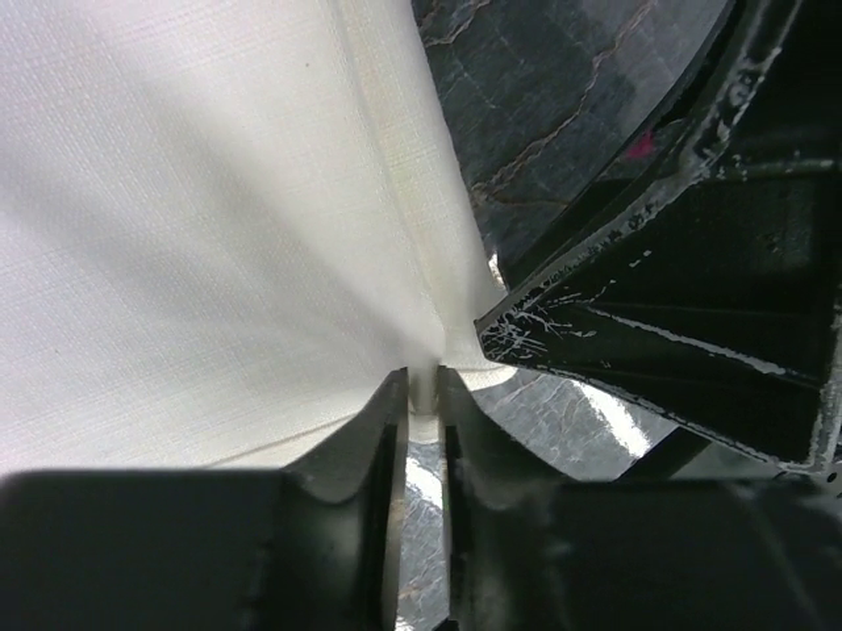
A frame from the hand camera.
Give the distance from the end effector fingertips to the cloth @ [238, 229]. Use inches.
About 2.6 inches
